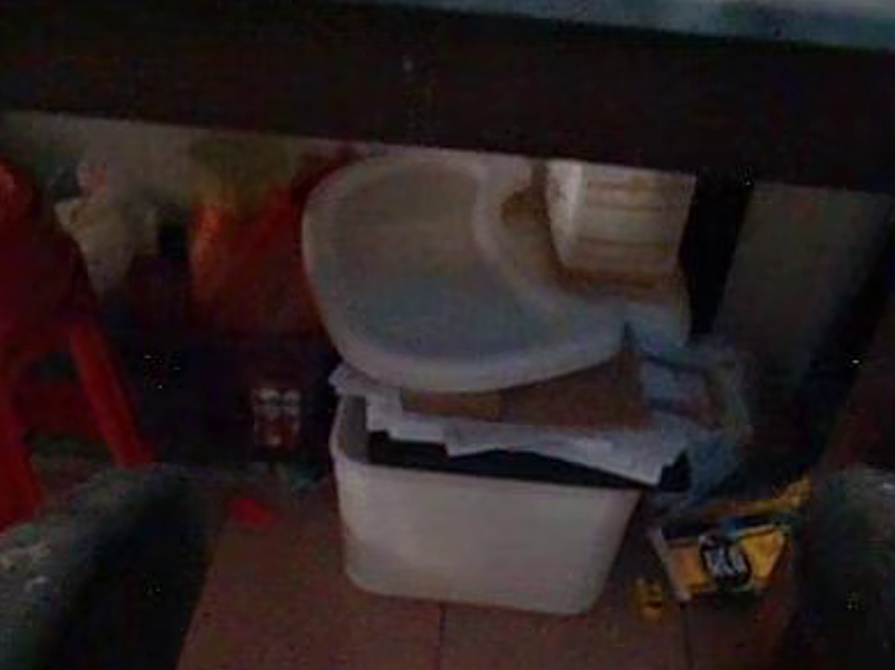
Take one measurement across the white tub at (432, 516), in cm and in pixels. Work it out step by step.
True span ≈ 29.1 cm
Opposite edges: (338, 486), (606, 574)
Span in the image = √((606 − 338)² + (574 − 486)²) = 282 px
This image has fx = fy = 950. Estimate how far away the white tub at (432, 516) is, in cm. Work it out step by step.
Distance from the camera = focal length × true span ÷ span in the image = 950 × 29.1 ÷ 282 = 98.0 cm
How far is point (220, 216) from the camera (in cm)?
103.2
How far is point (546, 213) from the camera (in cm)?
109.1
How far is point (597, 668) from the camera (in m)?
0.983
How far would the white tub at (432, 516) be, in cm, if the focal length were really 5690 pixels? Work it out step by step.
Distance from the camera = focal length × true span ÷ span in the image = 5690 × 29.1 ÷ 282 = 587.2 cm
